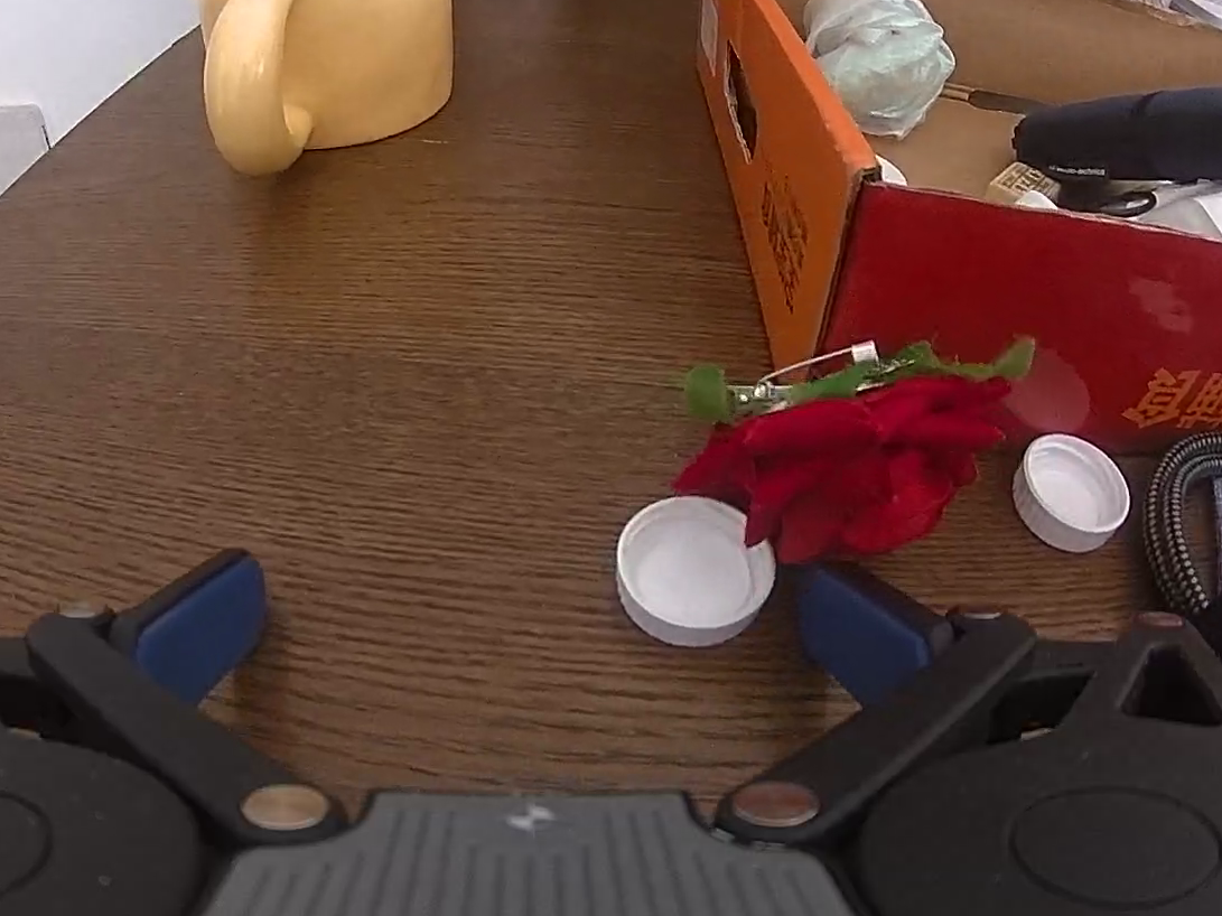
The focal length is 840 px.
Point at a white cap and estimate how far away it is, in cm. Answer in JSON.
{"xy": [695, 569], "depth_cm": 14.9}
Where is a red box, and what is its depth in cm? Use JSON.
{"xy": [1099, 326], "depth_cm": 15.0}
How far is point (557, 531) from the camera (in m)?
0.17
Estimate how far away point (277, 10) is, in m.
0.23
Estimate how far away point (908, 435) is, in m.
0.13
